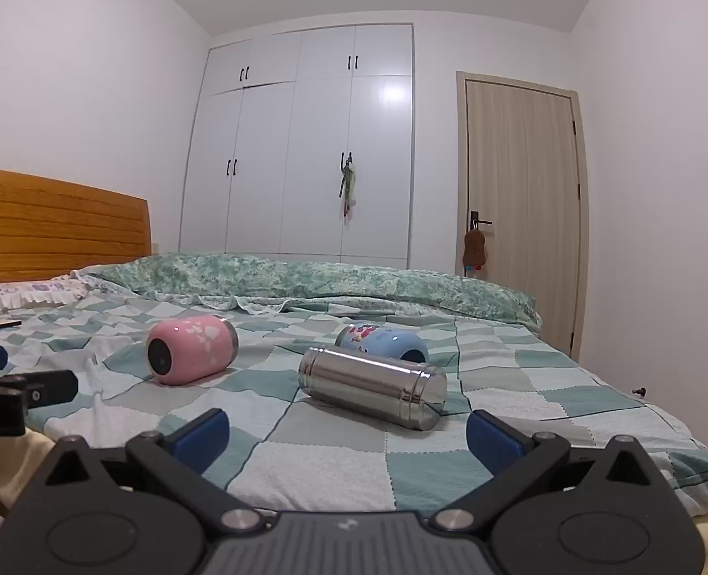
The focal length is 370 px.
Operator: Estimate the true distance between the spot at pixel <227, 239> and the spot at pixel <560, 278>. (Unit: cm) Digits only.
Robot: 234
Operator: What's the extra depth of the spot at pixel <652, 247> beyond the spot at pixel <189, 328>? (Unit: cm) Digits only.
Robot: 98
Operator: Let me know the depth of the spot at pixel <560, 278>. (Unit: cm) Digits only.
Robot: 216
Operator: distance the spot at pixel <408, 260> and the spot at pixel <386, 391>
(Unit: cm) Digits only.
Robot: 204
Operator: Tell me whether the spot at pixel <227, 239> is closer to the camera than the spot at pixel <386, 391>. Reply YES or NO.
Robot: NO.
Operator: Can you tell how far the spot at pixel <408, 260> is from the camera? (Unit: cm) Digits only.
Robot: 233
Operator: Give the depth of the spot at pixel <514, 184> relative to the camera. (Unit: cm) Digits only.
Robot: 220
